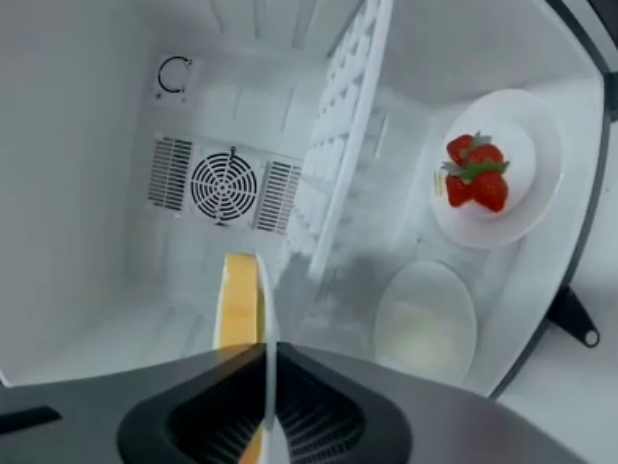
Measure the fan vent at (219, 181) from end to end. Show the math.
Real size ~ 8.3 cm
Opposite edges: (200, 162), (248, 210)
Size in pixels = sqrt((248 - 200)**2 + (210 - 162)**2) = 68 px
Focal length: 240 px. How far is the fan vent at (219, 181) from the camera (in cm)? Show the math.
Depth = focal length * real size / size in pixels = 240 * 8.3 / 68 = 29.3 cm
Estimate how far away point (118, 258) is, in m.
0.29
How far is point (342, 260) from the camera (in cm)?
32.1
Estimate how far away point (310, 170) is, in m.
0.21
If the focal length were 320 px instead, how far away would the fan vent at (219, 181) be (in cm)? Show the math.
Depth = focal length * real size / size in pixels = 320 * 8.3 / 68 = 39.1 cm
